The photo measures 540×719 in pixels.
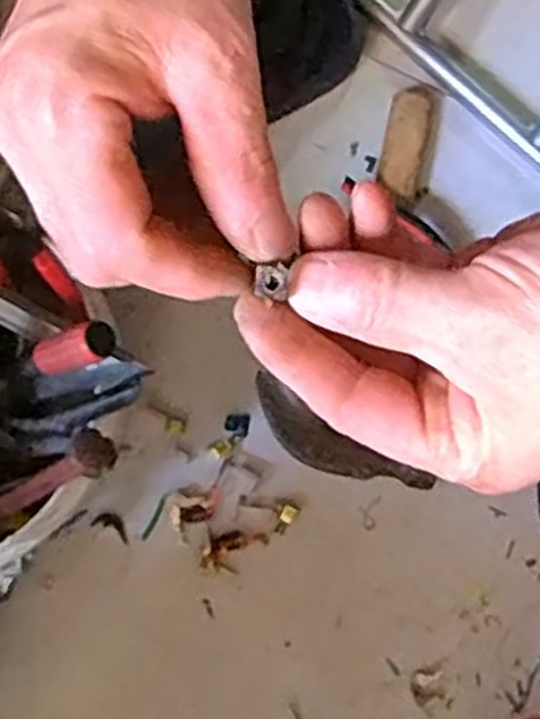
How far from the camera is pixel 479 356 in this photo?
23.6 cm

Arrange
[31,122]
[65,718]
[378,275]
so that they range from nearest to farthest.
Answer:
[31,122], [378,275], [65,718]

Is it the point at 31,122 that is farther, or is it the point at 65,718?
the point at 65,718

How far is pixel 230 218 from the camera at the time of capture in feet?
0.838

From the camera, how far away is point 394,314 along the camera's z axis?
0.249 meters

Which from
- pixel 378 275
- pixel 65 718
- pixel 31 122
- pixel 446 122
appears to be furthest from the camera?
pixel 446 122

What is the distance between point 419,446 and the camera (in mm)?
258

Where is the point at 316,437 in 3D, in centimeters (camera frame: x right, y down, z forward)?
(3.4, 5.5, 66.7)

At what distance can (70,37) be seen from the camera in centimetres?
22.7

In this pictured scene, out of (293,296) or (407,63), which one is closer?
(293,296)

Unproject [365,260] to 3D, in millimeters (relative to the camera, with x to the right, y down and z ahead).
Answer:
(27, -29, 257)

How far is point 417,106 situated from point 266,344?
50.0 cm

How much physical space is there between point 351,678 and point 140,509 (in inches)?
7.49

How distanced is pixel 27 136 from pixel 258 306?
0.079 m

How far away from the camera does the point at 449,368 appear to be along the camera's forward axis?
24.9cm

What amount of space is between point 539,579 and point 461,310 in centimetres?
48.5

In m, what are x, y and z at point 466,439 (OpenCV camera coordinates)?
(0.054, 0.022, 0.254)

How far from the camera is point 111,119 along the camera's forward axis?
0.760ft

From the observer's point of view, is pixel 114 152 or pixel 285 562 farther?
pixel 285 562

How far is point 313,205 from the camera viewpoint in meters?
0.267

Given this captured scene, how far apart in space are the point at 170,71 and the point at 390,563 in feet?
1.622

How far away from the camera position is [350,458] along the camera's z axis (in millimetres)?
661

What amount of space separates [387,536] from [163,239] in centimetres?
46.7
